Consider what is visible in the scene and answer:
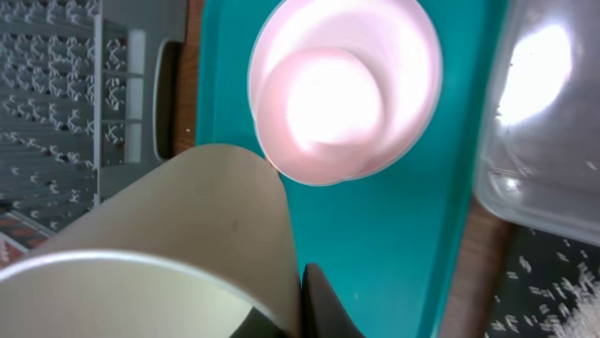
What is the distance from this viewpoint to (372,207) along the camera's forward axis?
0.301 m

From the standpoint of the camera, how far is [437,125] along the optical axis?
0.873ft

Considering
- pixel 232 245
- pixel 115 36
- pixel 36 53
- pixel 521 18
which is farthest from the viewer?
pixel 36 53

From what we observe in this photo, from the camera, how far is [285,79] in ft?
1.038

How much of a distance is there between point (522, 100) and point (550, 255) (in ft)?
0.411

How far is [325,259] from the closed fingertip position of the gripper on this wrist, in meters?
0.246

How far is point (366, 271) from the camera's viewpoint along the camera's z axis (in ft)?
1.021

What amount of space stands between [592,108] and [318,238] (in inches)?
9.90

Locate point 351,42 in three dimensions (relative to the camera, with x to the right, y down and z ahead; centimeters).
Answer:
(5.0, -11.6, 28.3)

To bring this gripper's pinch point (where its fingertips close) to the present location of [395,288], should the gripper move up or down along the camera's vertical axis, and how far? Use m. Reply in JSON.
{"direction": "down", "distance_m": 0.085}

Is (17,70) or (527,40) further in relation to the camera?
(17,70)

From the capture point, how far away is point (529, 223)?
243 mm

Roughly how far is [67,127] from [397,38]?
1.671 ft

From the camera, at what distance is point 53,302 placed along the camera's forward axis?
7.4 cm

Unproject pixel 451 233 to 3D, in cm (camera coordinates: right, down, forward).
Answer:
(13.5, 5.7, 26.5)

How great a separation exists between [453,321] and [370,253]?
0.095 m

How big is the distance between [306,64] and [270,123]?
70mm

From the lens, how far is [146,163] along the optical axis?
15.11 inches

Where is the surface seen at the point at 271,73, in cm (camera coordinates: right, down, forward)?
(-2.7, -9.8, 31.6)

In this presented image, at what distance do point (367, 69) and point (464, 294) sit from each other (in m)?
0.223

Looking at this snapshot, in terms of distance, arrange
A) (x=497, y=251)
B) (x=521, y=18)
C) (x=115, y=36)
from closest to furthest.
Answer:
(x=521, y=18), (x=497, y=251), (x=115, y=36)

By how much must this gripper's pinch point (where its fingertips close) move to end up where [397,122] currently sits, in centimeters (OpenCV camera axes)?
(8.9, -7.5, 17.5)

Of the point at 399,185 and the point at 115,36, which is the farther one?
the point at 115,36

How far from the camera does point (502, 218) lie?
253 mm

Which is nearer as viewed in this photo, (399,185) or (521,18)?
(521,18)

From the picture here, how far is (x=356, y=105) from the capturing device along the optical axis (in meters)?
0.288

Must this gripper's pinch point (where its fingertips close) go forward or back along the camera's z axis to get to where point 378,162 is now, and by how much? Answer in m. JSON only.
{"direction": "forward", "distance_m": 0.178}
